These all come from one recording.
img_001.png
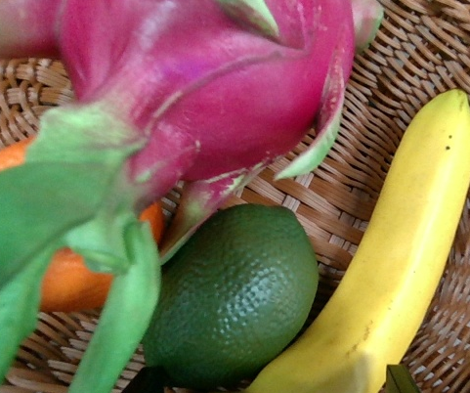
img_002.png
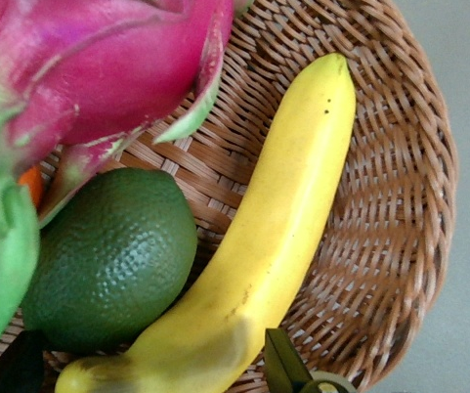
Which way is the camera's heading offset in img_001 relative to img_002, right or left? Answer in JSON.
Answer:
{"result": "left"}
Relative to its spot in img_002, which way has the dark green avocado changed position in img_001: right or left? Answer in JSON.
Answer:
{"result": "right"}
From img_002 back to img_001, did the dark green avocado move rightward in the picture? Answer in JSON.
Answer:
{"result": "yes"}
